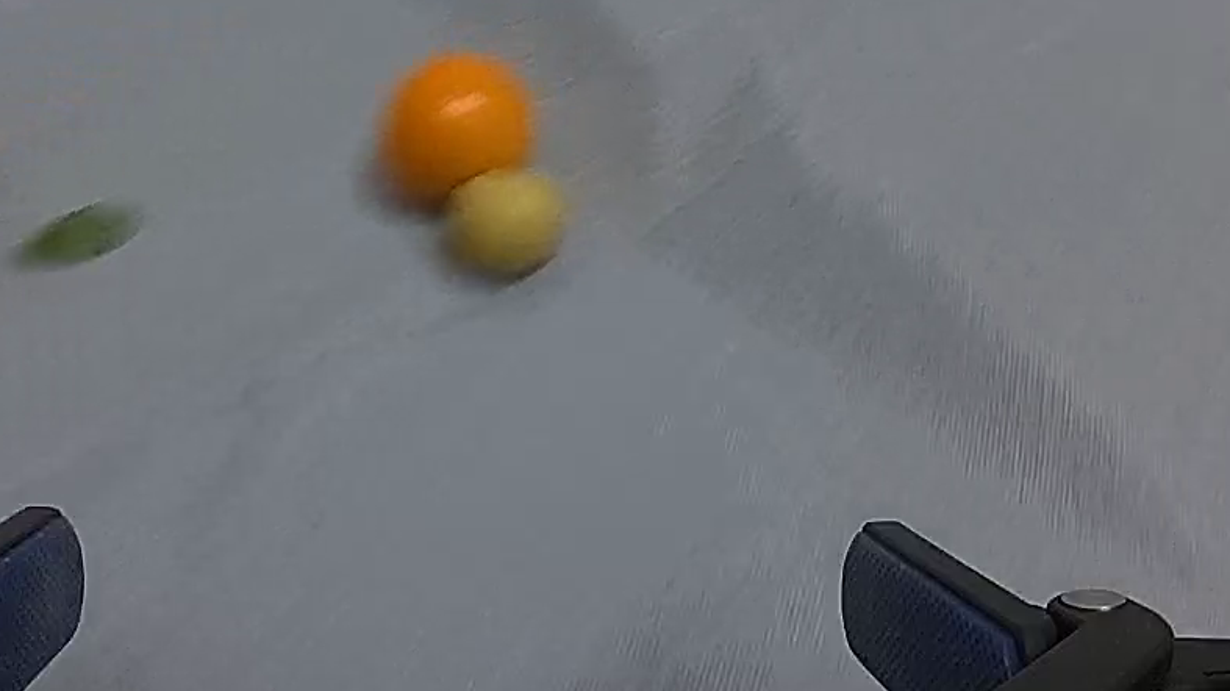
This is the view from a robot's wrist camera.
Input: If the orange at (461,116) got shoved toward the small green leaf at (97,229), would it move to the right from the camera's view?
Output: no
Input: To widen the gap between the yellow fruit at (505,214) and the small green leaf at (97,229) by moving only the small green leaf at (97,229), should it be shoved left or right in the image?
Output: left
Input: With y pointing up, when moving the mouse from the orange at (461,116) to the small green leaf at (97,229), is the vertical offset negative or positive?
Output: negative
